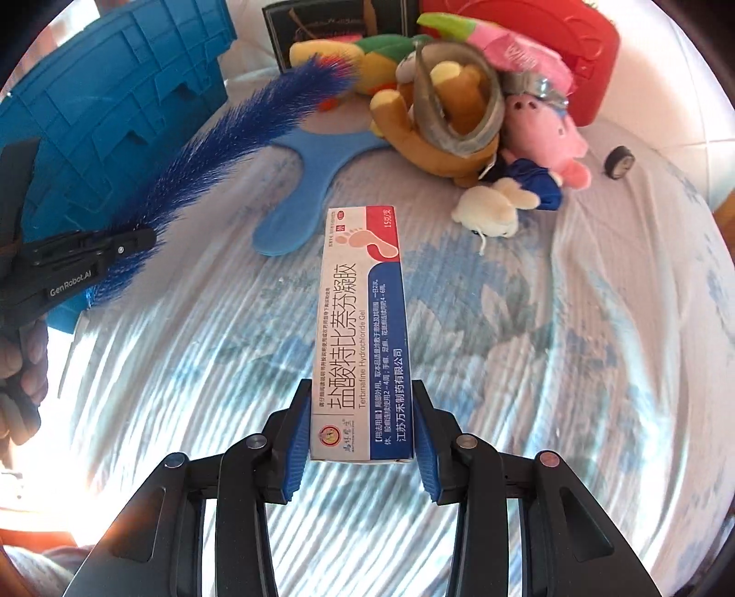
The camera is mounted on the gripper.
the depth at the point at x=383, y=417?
about 10.0 cm
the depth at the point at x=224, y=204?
about 27.4 cm
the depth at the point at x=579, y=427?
about 16.0 cm
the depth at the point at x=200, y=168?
about 17.7 cm
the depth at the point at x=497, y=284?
about 21.0 cm
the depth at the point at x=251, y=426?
about 19.0 cm
